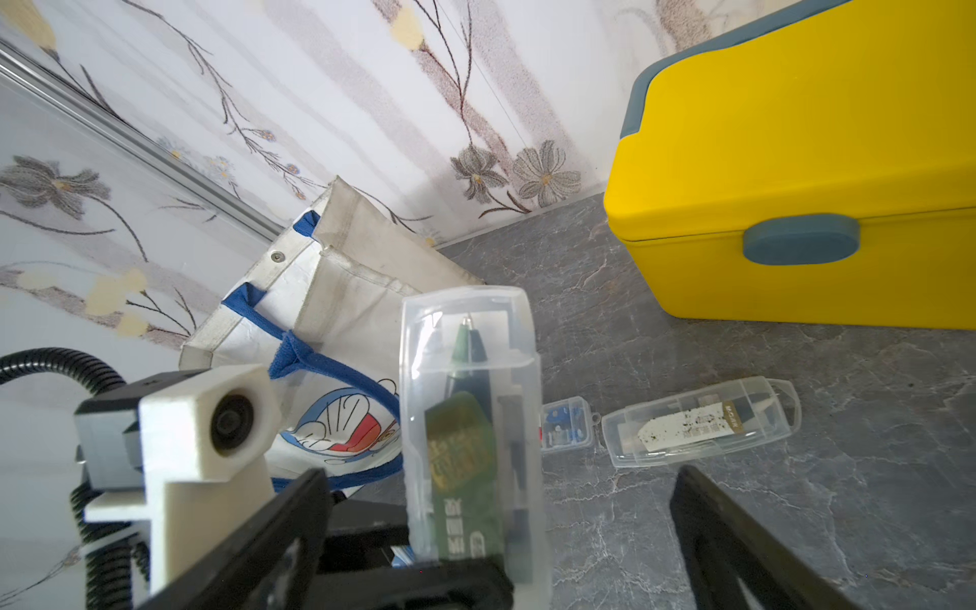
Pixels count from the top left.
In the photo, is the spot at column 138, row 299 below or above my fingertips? above
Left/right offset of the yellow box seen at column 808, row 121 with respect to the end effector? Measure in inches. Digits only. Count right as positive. +6.3
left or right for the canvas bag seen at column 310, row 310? left
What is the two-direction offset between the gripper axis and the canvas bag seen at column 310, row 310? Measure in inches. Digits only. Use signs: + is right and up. -5.8, -1.6
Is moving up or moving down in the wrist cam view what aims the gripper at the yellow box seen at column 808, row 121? up
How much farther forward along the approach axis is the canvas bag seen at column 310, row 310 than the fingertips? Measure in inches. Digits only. 6.8
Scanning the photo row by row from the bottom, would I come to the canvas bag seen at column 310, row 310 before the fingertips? no
